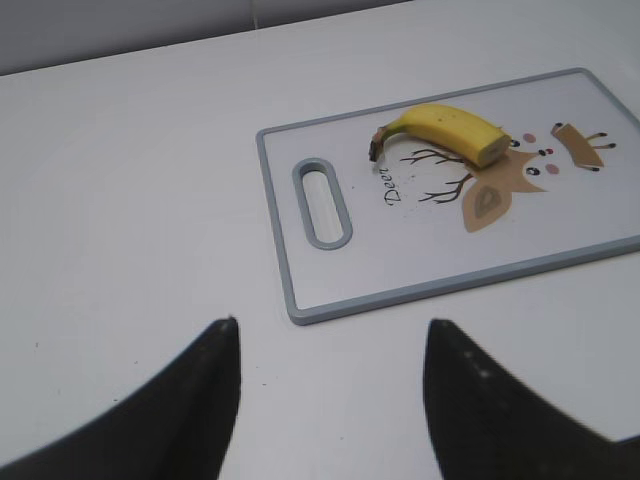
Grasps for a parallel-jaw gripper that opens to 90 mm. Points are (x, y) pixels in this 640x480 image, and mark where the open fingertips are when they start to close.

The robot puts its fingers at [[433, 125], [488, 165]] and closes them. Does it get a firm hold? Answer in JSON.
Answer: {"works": false, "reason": "finger_hits_object"}

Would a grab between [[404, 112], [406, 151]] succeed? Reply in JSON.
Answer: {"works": true}

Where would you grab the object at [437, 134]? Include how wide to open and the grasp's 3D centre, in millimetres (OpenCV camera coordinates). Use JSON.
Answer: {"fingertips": [[361, 150], [397, 152]], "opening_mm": 35, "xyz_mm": [55, -69, 474]}

